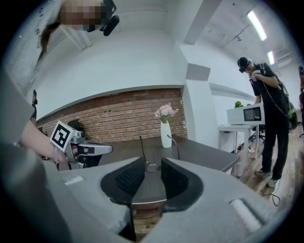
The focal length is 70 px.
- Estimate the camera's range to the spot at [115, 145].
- about 28.0 inches
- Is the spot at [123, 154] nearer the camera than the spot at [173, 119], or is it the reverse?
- the spot at [123, 154]
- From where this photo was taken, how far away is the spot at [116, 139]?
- about 36.2 inches
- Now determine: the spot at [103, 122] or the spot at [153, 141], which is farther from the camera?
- the spot at [103, 122]
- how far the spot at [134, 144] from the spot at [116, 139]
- about 15.0 inches
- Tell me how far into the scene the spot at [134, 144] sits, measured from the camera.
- about 28.2 inches
